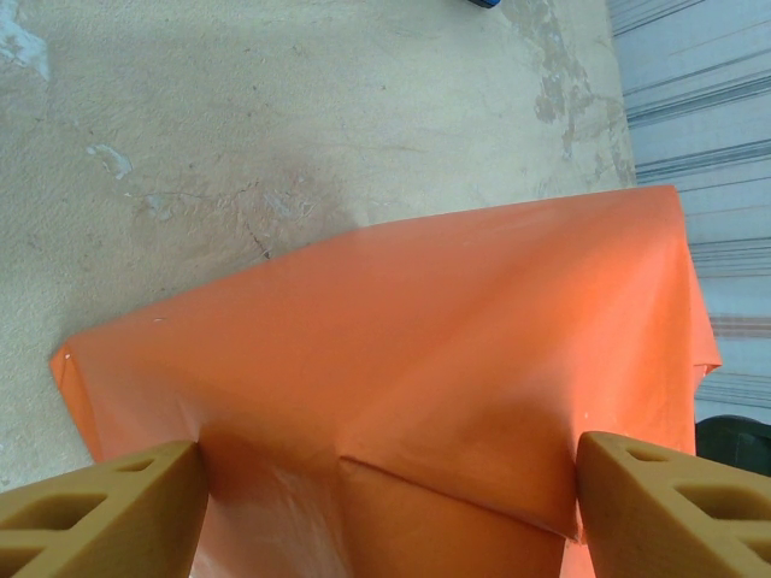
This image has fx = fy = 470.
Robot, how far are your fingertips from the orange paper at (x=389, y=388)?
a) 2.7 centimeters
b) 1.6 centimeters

a)

